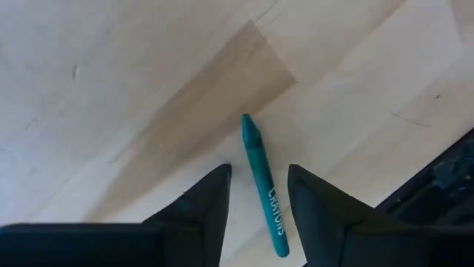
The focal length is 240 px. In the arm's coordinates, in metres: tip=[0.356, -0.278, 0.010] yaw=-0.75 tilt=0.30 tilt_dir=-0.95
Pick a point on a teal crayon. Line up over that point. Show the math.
Teal crayon: pixel (263, 185)
Where the gripper would land: (260, 177)
Gap right in the picture ≈ 0.001 m
Gap up in the picture ≈ -0.002 m
Picture right, in the arm's axes = (cos(yaw), sin(yaw)) = (cos(-0.75), sin(-0.75)) = (0.732, -0.682)
Picture up, in the arm's axes = (-sin(yaw), cos(yaw)) = (0.682, 0.732)
Move = gap right · picture right + gap up · picture up = 0.001 · (0.732, -0.682) + (-0.002) · (0.682, 0.732) = (-0.001, -0.002) m
New position = tip + move = (0.356, -0.278) + (-0.001, -0.002) = (0.355, -0.280) m
Distance to move = √((-0.001)² + (-0.002)²) = 0.002 m
Lined up to begin with (within 0.02 m)? 0.002 < 0.02, so yes
